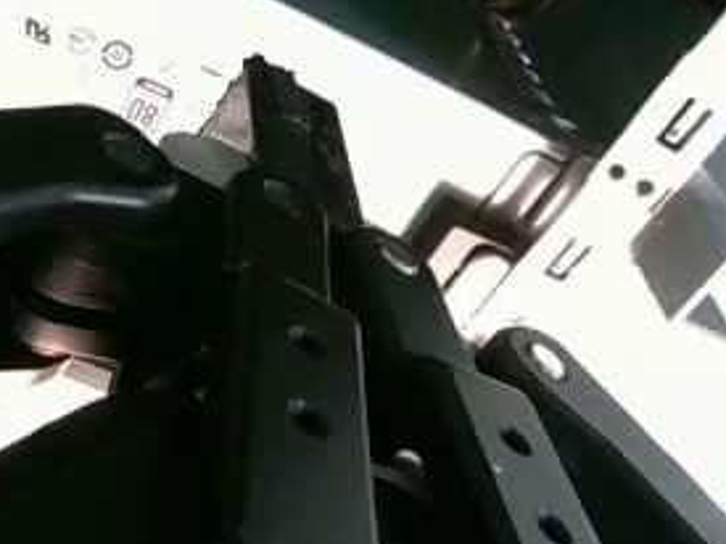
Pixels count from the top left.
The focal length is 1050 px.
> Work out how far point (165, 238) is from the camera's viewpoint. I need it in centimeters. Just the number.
11.3
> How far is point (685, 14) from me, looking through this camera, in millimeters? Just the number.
220
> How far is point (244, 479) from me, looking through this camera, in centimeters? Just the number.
7.6
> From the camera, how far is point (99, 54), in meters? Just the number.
0.211
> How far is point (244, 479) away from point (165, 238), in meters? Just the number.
0.043
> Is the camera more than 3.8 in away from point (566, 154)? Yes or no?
Yes
